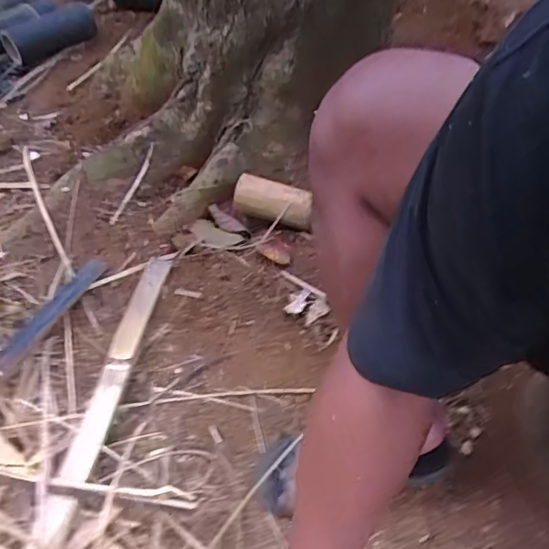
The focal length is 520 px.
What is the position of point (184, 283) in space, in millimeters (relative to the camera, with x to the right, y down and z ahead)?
(-155, 15, 901)

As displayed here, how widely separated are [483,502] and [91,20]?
1.562 meters

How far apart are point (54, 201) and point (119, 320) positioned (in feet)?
1.069

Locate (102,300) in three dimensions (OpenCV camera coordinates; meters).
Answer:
(-0.291, 0.044, 0.883)

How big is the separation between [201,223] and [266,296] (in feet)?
0.713

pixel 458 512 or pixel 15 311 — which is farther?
pixel 15 311

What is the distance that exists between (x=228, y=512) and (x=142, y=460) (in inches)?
5.41

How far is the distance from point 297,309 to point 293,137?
13.55 inches

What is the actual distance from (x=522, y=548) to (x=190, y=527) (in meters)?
0.425

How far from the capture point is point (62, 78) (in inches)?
54.76

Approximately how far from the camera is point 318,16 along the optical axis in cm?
83.7

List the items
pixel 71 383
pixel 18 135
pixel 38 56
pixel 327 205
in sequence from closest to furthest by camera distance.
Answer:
1. pixel 327 205
2. pixel 71 383
3. pixel 18 135
4. pixel 38 56

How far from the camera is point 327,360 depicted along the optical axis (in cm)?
81.7

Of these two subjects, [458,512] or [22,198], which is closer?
[458,512]

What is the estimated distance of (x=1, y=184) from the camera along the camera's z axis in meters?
1.121

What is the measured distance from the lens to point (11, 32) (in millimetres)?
1342

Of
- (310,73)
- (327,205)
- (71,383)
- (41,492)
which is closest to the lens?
(327,205)

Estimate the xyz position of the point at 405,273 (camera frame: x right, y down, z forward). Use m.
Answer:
(0.079, -0.001, 0.313)

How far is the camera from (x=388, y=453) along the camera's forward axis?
15.76 inches

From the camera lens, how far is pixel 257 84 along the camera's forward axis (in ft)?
3.079

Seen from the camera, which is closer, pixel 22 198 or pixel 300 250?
pixel 300 250

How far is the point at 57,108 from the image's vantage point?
4.269 ft

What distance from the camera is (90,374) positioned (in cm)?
81.2
